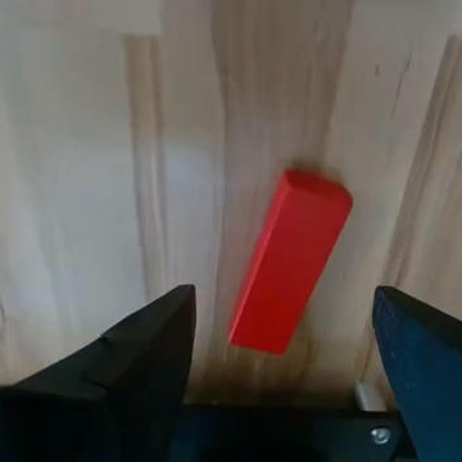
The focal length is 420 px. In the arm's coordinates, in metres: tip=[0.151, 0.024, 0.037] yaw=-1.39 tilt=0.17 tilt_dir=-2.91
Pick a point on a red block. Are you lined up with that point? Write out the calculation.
Red block: at (309, 207)
Spot straight below the gripper: (281, 223)
Error right in the picture ≈ 0.010 m
Error up in the picture ≈ 0.006 m
Picture right, in the arm's axes = (cos(yaw), sin(yaw)) = (cos(-1.39), sin(-1.39)) = (0.180, -0.984)
Picture up, in the arm's axes = (-sin(yaw), cos(yaw)) = (0.984, 0.180)
Move = error right * picture right + error up * picture up = 0.010 * (0.180, -0.984) + 0.006 * (0.984, 0.180) = (0.008, -0.009) m
Target = tip + move = (0.151, 0.024) + (0.008, -0.009) = (0.159, 0.015) m
Length of the move = sqrt(0.008^2 + (-0.009)^2) = 0.012 m
Lined up (within 0.02 m)? 0.012 < 0.02, so yes
